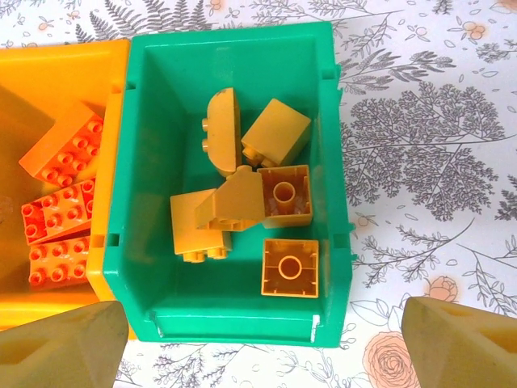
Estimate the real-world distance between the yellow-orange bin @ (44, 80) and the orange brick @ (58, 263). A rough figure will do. 13 centimetres
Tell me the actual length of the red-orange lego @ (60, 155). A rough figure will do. 6 centimetres
